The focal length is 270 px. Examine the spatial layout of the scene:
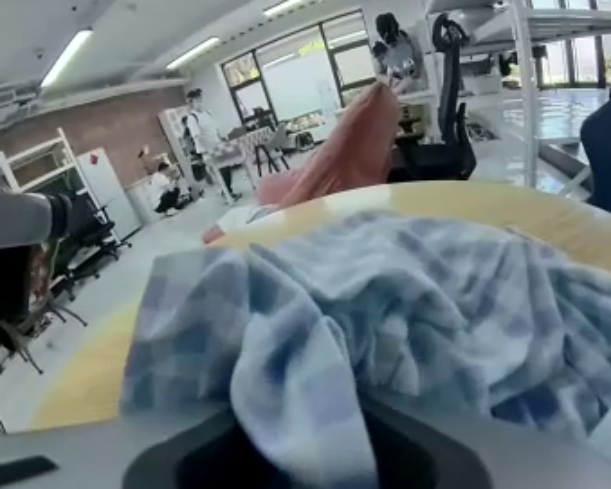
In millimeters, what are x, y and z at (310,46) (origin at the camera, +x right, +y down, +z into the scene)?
(79, -4044, 4836)

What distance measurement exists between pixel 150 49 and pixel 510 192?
226.60 inches

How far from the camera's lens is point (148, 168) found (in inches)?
191.85

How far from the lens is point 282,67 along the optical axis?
5.075 metres

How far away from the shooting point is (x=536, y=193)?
0.242 metres

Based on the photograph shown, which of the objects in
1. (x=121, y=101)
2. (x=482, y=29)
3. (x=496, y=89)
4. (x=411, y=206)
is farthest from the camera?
(x=121, y=101)

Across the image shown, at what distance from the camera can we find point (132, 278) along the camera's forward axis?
9.254ft

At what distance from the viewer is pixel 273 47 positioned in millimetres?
4876

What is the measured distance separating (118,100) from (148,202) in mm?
2174

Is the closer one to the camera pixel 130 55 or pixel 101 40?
pixel 101 40

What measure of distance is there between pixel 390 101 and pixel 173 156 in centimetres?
585.9

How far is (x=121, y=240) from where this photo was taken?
411.1cm

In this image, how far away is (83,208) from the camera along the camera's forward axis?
3.456 meters

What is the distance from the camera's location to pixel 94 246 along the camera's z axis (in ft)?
11.812

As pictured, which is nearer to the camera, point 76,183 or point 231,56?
point 76,183

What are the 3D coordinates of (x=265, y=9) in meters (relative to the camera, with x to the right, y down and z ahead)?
(-0.697, -3.941, 3.746)

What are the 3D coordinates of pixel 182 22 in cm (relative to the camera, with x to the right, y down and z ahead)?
(-198.5, -356.1, 348.0)

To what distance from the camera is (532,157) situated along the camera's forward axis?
2.290 feet

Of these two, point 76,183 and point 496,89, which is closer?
point 496,89

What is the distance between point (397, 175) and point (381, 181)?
529 mm

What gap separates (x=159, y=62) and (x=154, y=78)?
65.5cm

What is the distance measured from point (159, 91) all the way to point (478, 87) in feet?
19.654

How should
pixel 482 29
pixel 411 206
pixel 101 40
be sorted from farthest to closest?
pixel 101 40
pixel 482 29
pixel 411 206
